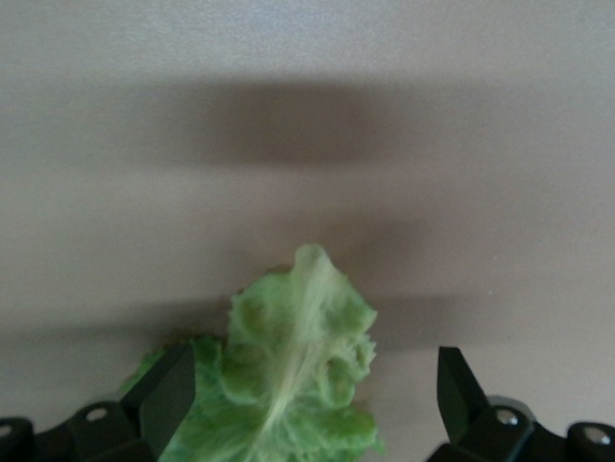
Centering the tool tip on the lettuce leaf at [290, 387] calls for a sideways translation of 1.1 cm left.
